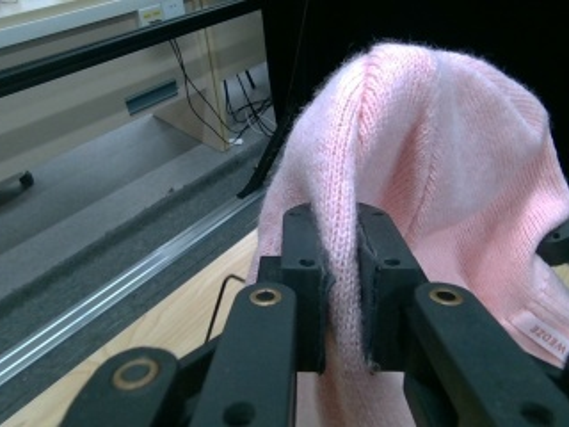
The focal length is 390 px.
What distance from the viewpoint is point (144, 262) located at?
1312mm

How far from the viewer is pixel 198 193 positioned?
1576 mm

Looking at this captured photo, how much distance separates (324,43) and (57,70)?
0.885m

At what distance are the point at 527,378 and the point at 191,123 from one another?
1.895m

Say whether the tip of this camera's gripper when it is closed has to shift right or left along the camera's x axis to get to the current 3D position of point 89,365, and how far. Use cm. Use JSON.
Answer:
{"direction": "left", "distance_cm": 23.6}

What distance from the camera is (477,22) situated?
3.472 ft

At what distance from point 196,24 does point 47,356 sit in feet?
3.323

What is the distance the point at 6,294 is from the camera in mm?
1243

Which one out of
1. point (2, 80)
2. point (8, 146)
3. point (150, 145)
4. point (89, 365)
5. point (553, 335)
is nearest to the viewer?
point (553, 335)

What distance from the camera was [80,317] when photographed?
116.5 cm

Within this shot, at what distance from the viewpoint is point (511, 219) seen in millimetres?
181

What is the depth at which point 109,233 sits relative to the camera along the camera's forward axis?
142.0 cm

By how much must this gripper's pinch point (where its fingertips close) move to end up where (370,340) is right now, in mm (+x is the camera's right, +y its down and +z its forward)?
(6, 20, -29)

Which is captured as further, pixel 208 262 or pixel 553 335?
pixel 208 262

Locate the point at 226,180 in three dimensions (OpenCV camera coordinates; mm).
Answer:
(-241, -138, 1629)

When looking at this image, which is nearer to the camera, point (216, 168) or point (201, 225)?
point (201, 225)

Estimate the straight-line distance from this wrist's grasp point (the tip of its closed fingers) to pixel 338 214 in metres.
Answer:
0.021

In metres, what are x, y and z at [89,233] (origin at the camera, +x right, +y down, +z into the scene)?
(-0.711, 0.075, 1.423)

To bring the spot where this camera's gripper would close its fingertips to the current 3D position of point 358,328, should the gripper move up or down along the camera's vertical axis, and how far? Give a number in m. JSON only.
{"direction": "down", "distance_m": 0.019}

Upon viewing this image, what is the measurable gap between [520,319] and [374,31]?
1263 mm

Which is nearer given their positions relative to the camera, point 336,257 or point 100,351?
point 336,257

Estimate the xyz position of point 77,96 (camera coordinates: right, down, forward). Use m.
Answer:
(-0.650, -0.366, 1.221)

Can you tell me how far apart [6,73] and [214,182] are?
90.2cm

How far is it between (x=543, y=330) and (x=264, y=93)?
7.027 feet

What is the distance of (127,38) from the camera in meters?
0.925

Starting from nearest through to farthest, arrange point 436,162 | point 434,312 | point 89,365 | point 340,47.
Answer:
point 434,312, point 436,162, point 89,365, point 340,47

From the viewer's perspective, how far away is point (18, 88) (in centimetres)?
79.6
